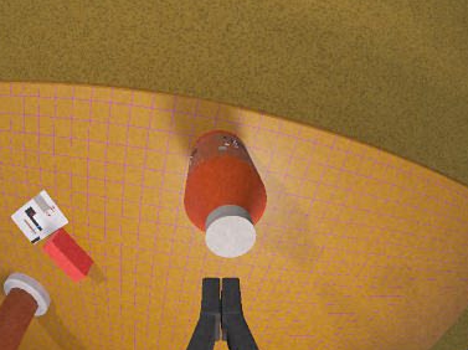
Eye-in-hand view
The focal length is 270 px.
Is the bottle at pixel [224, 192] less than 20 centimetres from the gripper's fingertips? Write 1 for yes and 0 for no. 1
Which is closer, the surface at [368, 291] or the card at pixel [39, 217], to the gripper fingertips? card at pixel [39, 217]
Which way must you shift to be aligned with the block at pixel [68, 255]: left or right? left
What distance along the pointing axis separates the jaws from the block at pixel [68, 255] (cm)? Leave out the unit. 15.6
